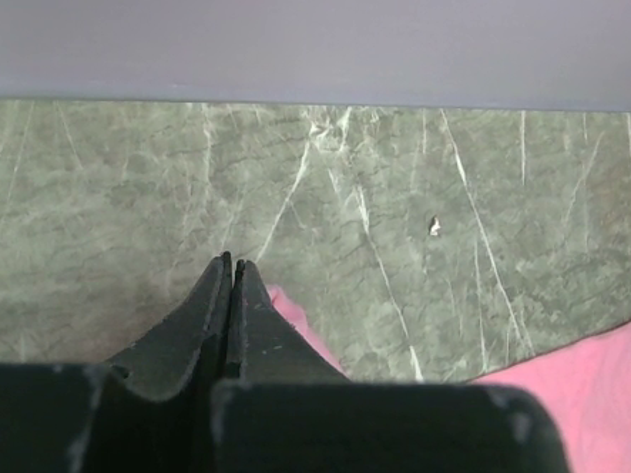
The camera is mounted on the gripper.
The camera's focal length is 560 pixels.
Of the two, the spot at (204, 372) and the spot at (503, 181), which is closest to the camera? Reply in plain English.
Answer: It looks like the spot at (204, 372) is nearer.
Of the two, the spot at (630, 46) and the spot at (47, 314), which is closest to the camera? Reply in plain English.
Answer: It looks like the spot at (47, 314) is nearer.
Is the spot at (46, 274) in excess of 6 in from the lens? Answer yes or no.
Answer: Yes.
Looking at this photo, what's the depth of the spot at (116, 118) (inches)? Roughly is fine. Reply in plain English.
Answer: 12 in.
